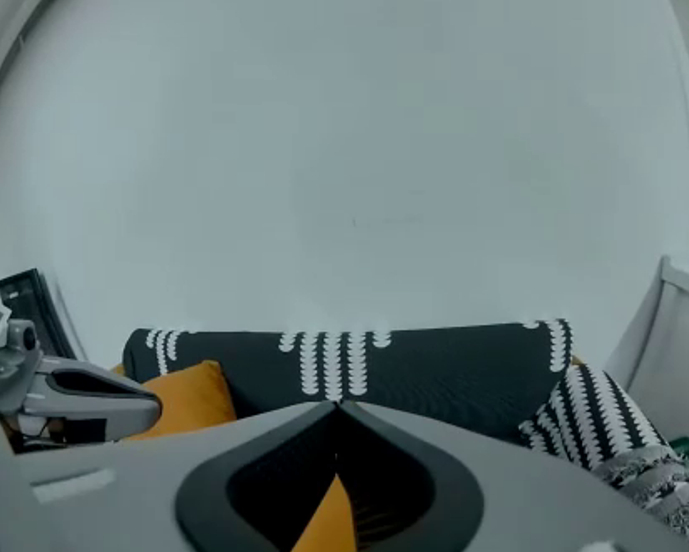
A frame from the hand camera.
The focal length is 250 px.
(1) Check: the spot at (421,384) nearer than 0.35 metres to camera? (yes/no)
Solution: no
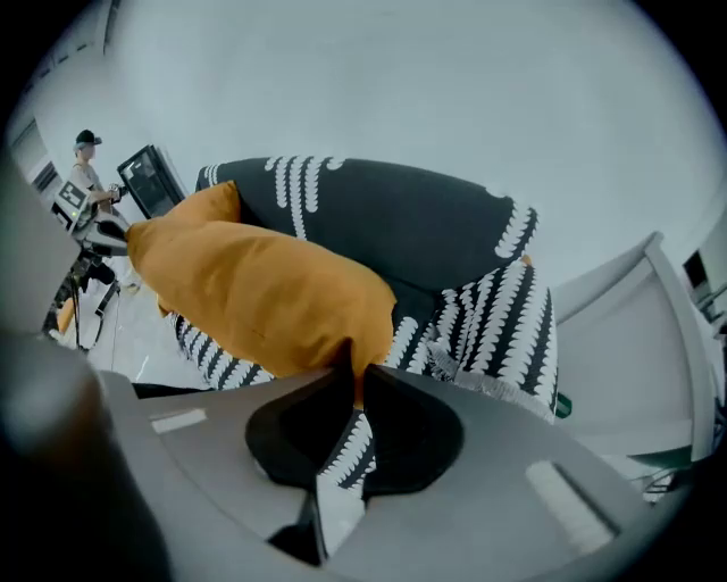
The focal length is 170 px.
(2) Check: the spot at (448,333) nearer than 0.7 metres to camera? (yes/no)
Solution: yes
